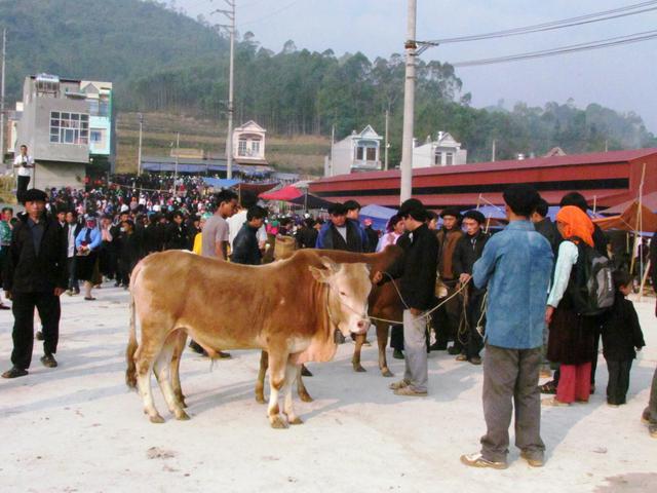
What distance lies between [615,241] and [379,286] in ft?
44.7

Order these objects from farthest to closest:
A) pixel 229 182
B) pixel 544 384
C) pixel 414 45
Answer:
pixel 229 182, pixel 414 45, pixel 544 384

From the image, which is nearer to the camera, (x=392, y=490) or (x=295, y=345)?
(x=392, y=490)

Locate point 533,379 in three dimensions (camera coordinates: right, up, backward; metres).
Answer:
(1.57, -1.02, -5.49)

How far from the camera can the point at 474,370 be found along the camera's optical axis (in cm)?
900

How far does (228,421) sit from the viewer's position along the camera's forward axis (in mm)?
6449

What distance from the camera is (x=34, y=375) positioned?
7.91m

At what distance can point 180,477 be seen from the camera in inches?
199

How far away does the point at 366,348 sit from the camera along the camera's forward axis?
34.1ft

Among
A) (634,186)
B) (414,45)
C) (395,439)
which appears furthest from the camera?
(634,186)

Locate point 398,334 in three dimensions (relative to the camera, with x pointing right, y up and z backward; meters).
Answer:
(0.97, -1.22, -9.90)

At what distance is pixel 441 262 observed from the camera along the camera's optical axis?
32.4 ft

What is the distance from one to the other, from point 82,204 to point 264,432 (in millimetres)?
32057

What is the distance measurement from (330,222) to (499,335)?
510 centimetres

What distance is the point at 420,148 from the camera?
70.5m

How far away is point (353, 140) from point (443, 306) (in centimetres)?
6479

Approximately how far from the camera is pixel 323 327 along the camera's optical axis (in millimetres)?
6629

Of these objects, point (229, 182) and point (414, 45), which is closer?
point (414, 45)

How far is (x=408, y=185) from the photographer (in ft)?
52.9

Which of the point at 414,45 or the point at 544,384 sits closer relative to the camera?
the point at 544,384

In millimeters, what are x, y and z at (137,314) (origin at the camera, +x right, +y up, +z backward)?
(-1868, -666, -6977)

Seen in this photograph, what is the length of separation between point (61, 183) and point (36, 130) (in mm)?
4435

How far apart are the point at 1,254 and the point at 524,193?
11279 millimetres
